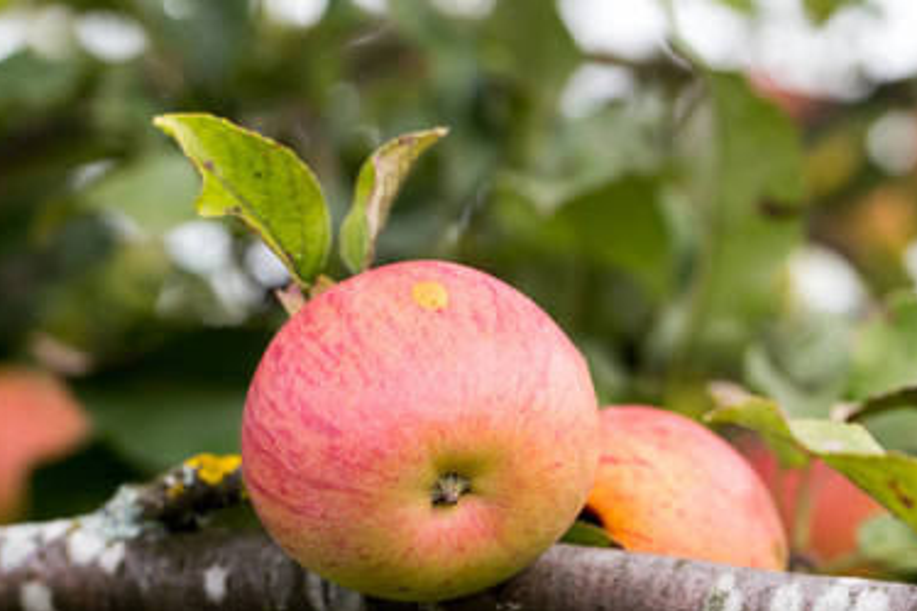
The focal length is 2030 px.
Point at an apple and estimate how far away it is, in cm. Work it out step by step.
Location: (419, 433)
Opposite edges: (245, 460), (595, 404)
Size in pixels = √((595 - 245)² + (460 - 404)²) = 354 px
Real size ≈ 7.2 cm
Depth = focal length × real size / size in pixels = 2030 × 7.2 / 354 = 41.3 cm
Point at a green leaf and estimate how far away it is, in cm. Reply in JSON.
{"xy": [893, 487], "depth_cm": 40.5}
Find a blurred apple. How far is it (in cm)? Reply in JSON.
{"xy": [659, 519], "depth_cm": 46.5}
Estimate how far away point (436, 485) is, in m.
0.415
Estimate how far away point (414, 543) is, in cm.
41.2
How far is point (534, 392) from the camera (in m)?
0.413
